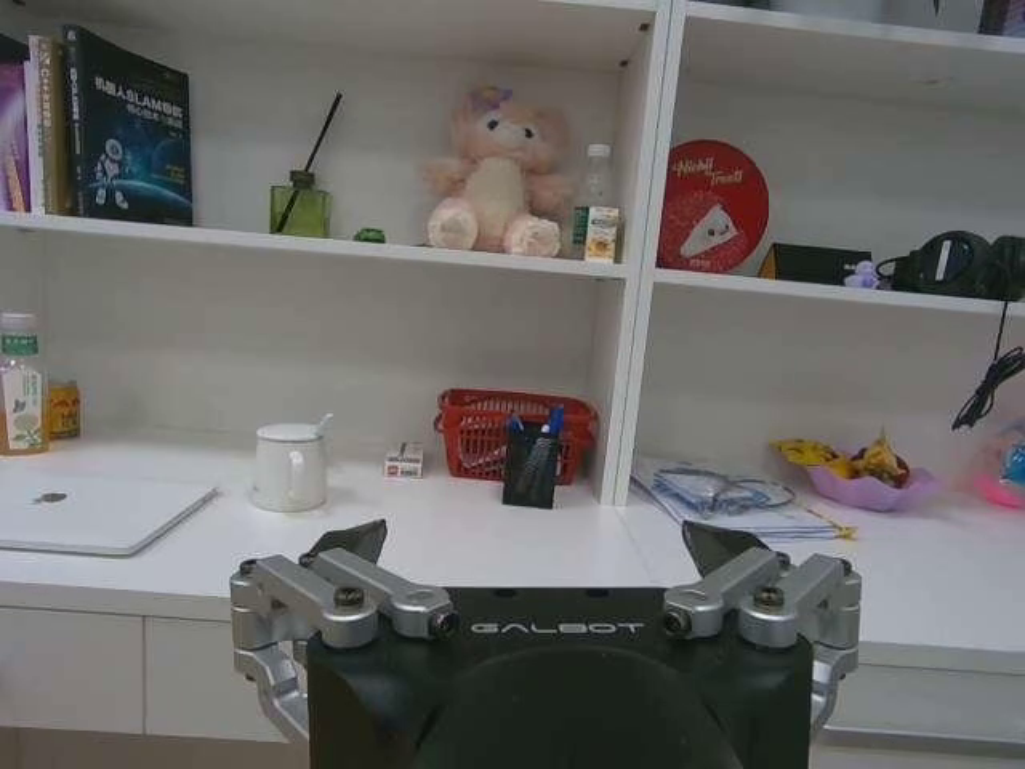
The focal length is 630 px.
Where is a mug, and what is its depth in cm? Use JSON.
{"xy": [292, 467], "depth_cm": 76.8}
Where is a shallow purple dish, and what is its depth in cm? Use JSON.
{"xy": [865, 481], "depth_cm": 96.8}
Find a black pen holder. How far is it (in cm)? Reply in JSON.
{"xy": [530, 468], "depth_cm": 87.7}
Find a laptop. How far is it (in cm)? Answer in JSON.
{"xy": [88, 513], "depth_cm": 70.0}
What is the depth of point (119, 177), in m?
0.93
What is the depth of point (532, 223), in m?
0.90
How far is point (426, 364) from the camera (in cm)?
112.4
